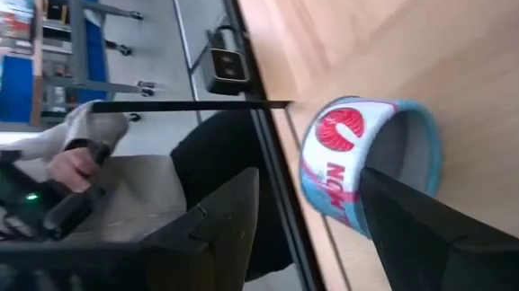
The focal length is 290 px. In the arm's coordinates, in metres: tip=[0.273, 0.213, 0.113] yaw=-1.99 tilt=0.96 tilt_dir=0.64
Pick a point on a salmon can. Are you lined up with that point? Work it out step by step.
Salmon can: at (394, 127)
Spot straight below the gripper: (335, 175)
Error right in the image ≈ 0.000 m
Error up in the image ≈ 0.020 m
Image right, in the arm's axes = (cos(yaw), sin(yaw)) = (cos(-1.99), sin(-1.99)) = (-0.407, -0.913)
Image up, in the arm's axes = (-sin(yaw), cos(yaw)) = (0.913, -0.407)
Move = error right · image right + error up · image up = 0.000 · (-0.407, -0.913) + 0.020 · (0.913, -0.407) = (0.018, -0.008) m
Target = tip + move = (0.273, 0.213) + (0.018, -0.008) = (0.291, 0.205) m
Length of the move = √(0.018² + (-0.008)²) = 0.01970 m
Lined up (within 0.02 m)? 0.01970 < 0.02, so yes
